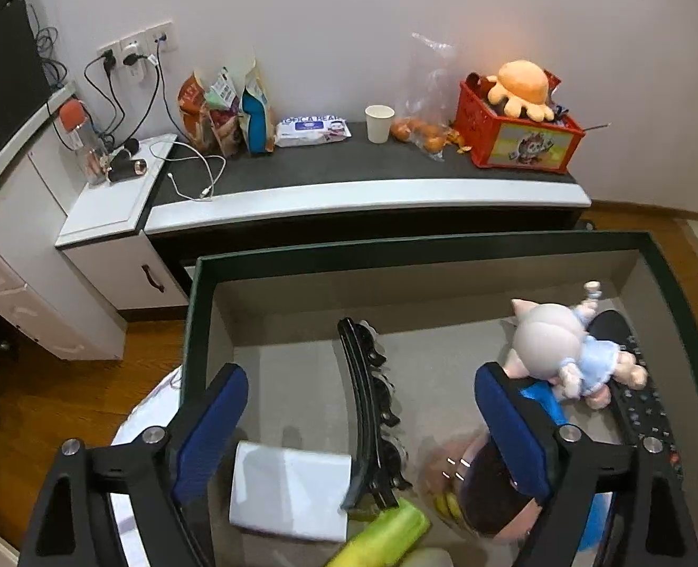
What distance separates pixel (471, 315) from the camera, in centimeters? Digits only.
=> 17.7
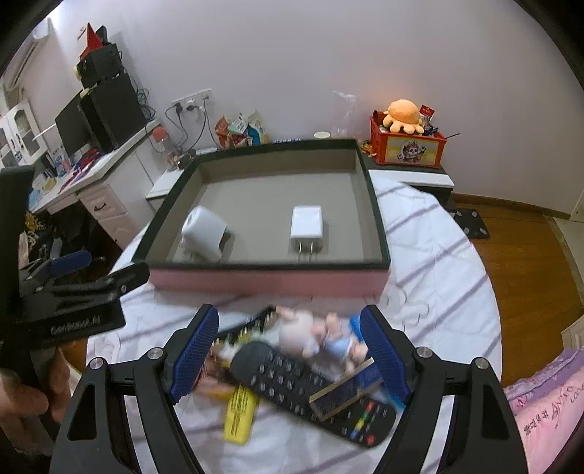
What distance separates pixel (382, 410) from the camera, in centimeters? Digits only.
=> 14.0
